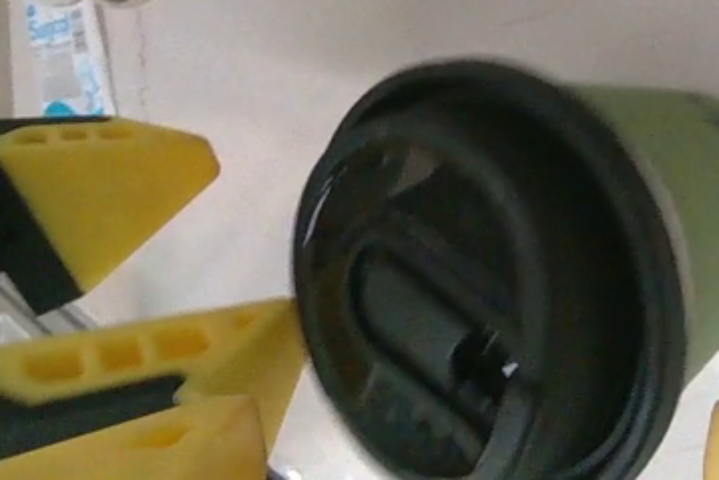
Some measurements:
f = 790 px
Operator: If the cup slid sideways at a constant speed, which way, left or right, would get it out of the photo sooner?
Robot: right
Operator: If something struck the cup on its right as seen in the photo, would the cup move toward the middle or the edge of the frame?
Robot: the middle
